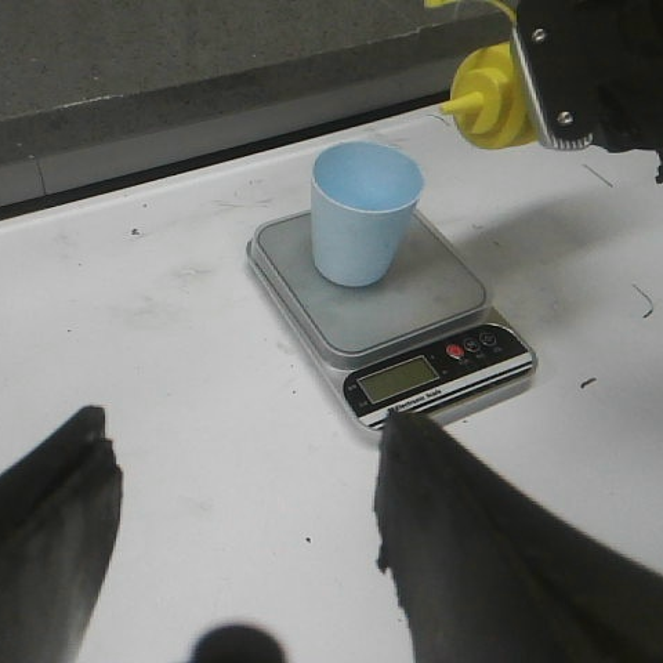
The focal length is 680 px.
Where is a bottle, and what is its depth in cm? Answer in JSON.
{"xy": [485, 104], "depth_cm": 40.1}
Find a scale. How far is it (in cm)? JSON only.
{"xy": [421, 297], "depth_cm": 48.9}
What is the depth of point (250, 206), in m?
0.611
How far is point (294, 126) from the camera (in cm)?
67.3
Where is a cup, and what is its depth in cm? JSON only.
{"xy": [366, 214], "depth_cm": 42.6}
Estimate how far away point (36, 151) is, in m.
0.556
